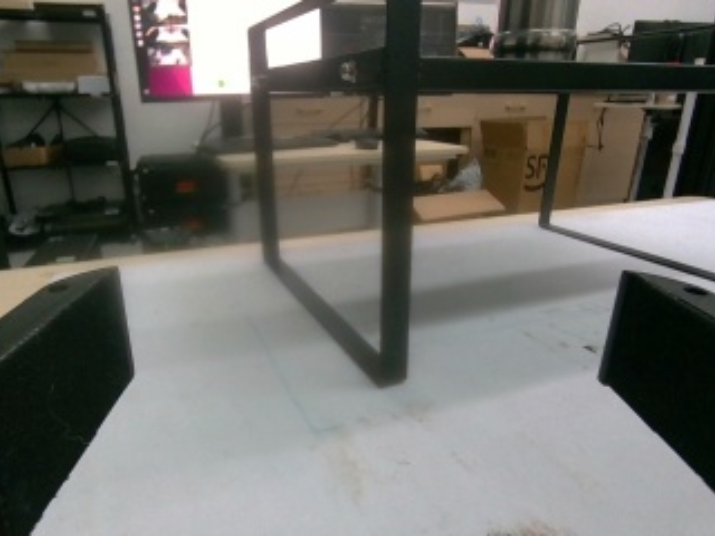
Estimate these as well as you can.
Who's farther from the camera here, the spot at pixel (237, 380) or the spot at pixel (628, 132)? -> the spot at pixel (628, 132)
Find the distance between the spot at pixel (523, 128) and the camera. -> 2.511 m
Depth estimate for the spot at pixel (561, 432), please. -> 0.215 m
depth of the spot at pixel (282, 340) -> 0.284 m
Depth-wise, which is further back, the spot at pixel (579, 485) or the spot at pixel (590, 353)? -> the spot at pixel (590, 353)
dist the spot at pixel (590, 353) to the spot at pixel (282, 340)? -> 0.173 m
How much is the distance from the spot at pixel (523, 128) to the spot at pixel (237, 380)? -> 2.550 m
